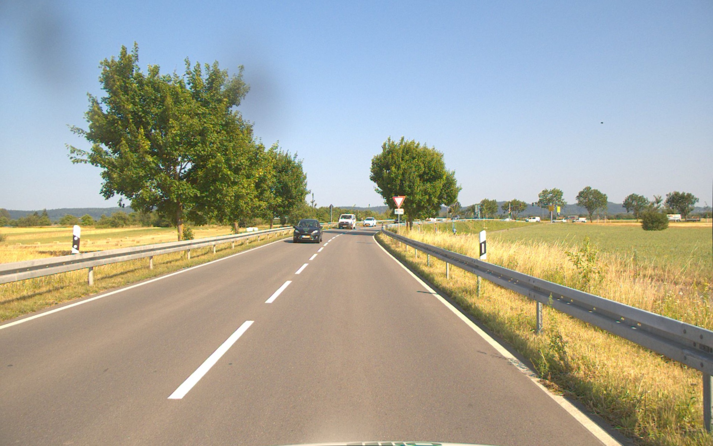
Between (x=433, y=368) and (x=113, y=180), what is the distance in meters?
31.3

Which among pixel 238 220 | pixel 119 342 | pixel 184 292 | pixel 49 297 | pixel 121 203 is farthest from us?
pixel 238 220

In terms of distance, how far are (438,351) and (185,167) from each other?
25.9 metres

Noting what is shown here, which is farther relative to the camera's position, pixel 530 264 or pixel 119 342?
pixel 530 264

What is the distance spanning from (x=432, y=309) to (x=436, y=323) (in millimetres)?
1570

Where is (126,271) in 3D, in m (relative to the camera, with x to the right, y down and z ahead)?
(-6.39, 1.33, 16.24)

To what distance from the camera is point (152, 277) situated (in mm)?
15523

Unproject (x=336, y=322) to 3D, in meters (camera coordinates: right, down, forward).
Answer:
(-0.38, 1.45, 8.92)

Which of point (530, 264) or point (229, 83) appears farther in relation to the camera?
point (229, 83)

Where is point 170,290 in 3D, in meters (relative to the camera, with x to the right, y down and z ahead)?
(-4.03, 1.42, 12.58)

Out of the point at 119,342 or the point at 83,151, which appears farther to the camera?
the point at 83,151

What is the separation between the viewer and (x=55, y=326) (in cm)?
852

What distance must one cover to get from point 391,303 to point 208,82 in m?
25.0

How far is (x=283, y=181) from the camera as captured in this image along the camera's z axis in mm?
59294

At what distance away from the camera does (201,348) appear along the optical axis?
706 centimetres

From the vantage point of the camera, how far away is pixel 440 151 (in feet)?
193

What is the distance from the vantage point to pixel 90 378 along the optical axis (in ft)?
18.8

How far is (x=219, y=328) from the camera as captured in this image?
27.2 feet

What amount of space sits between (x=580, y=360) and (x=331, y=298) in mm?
6219

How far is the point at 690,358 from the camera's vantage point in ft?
15.2

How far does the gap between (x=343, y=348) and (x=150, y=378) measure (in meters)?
2.35

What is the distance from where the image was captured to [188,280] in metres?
14.5

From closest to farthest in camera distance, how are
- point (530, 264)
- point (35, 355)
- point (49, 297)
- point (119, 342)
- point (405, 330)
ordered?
1. point (35, 355)
2. point (119, 342)
3. point (405, 330)
4. point (49, 297)
5. point (530, 264)
